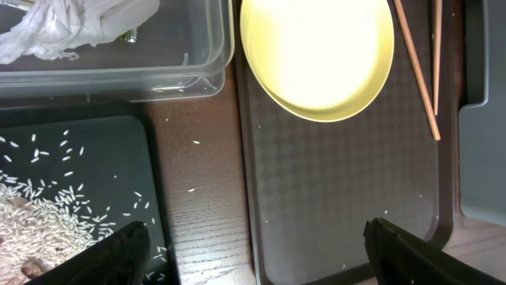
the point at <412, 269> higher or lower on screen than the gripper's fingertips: Lower.
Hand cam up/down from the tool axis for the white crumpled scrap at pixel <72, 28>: Up.
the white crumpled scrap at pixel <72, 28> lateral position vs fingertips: Left 12.9 cm.
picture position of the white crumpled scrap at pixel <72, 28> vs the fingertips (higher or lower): Higher.
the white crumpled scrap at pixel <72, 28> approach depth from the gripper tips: 12.6 cm.
